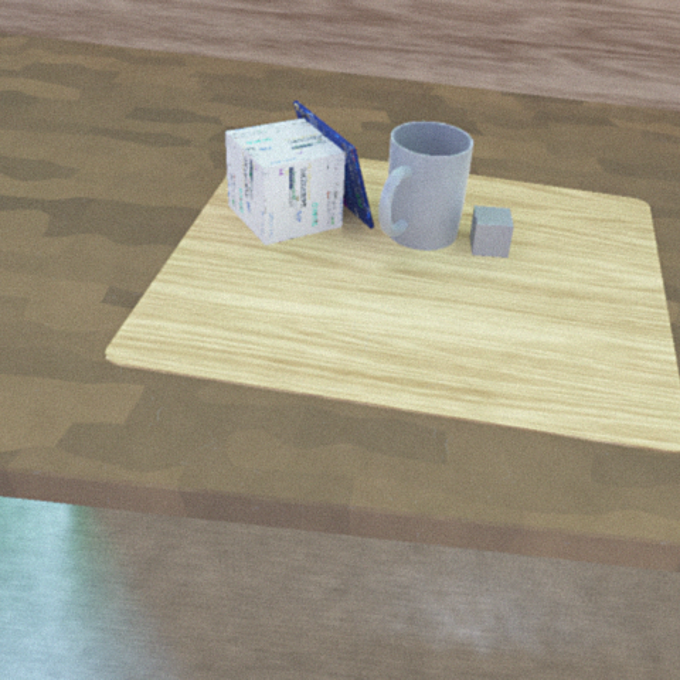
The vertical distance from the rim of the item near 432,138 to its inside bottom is 3.5 inches.
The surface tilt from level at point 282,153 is 0 deg.
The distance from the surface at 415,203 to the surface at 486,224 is 2.5 inches.
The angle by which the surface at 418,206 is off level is 88 deg.
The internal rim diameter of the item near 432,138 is 2.6 inches.
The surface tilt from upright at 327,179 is 0 deg.
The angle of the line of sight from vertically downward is 53 deg.
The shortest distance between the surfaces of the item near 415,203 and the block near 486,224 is 0.4 inches.
